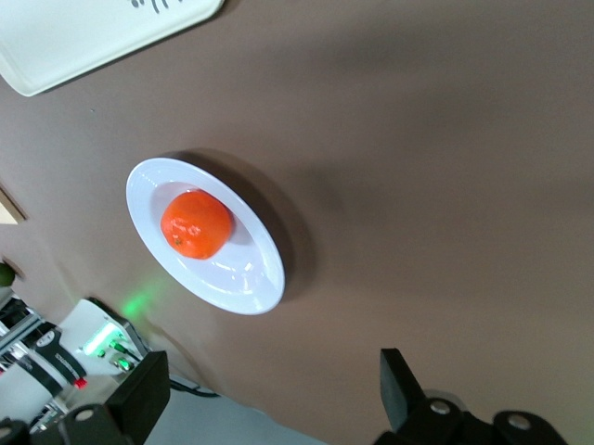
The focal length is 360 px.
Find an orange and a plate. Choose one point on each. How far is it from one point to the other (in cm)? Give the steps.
Orange: pixel (197, 222), depth ≈ 36.3 cm
Plate: pixel (239, 280), depth ≈ 44.7 cm
Offset in the image plane ≈ 7.7 cm
Depth offset = 44.7 - 36.3 = 8.4 cm
Straight-line distance = sqrt(offset in the image plane^2 + depth offset^2) = sqrt(7.7^2 + 8.4^2) = 11.4 cm
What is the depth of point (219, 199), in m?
0.364
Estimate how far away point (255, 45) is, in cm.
27.4
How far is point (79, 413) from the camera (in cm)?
10.2
